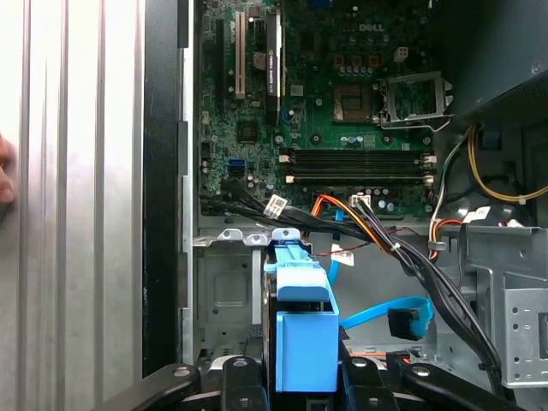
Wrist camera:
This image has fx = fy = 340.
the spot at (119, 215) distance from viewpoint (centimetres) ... 36.2
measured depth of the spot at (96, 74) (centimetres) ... 36.8
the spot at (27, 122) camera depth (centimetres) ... 36.3
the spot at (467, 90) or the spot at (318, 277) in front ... spot at (318, 277)
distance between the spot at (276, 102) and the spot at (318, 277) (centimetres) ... 20.5
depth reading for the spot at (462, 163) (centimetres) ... 36.5
